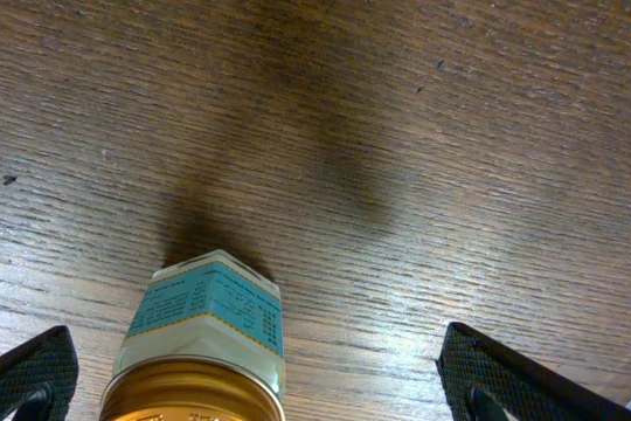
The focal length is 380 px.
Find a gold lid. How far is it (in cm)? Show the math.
Position in the image: (171, 390)
Opposite edges: (108, 389), (269, 389)
Apparent size = 269 - 108 = 161 px
Actual size ≈ 3.2 cm
Distance from the camera = focal length × actual size / apparent size = 380 × 3.2 / 161 = 7.6 cm
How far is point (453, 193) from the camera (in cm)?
10.7
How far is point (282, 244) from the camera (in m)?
0.114
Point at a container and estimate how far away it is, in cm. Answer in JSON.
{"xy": [199, 361], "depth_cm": 7.5}
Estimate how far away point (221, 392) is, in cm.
7.1
